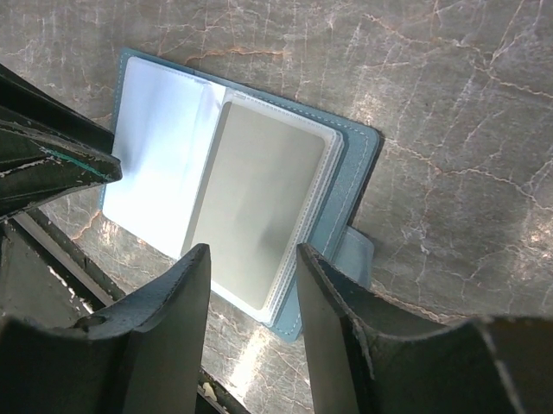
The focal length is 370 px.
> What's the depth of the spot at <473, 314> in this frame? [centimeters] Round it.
Roughly 14 cm.
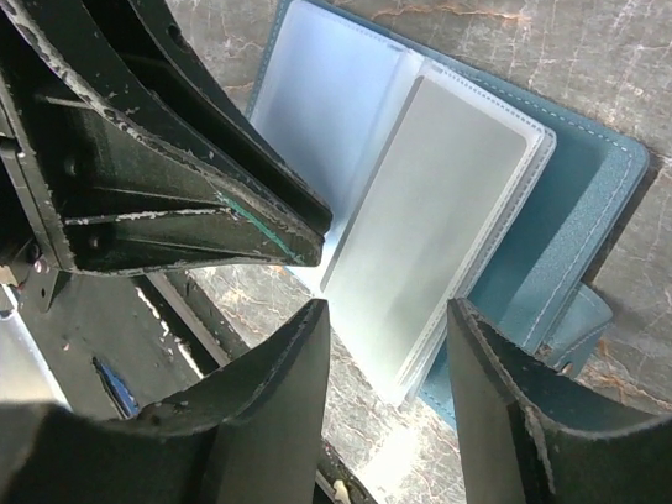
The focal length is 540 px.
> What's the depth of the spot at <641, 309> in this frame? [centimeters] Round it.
Roughly 14 cm.
